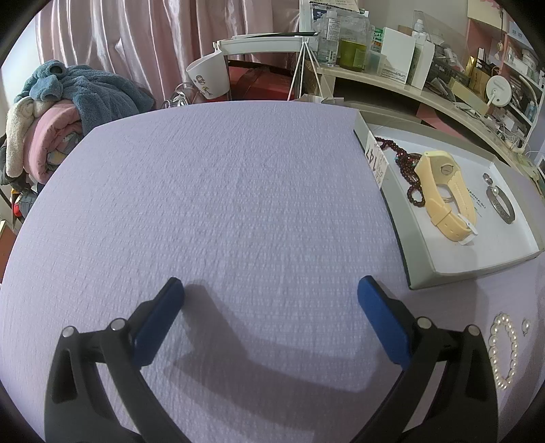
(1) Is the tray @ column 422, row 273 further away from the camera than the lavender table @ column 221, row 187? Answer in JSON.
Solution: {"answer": false}
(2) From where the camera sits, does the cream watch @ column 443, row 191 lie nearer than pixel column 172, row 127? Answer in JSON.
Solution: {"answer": true}
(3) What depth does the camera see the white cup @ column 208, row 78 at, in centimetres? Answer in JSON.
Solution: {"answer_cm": 38.1}
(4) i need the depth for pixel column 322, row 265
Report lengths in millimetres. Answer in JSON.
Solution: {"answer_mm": 122}
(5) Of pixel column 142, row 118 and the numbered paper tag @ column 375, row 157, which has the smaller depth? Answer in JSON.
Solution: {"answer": "numbered paper tag @ column 375, row 157"}
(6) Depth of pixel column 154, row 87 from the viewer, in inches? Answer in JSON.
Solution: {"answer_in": 27.6}
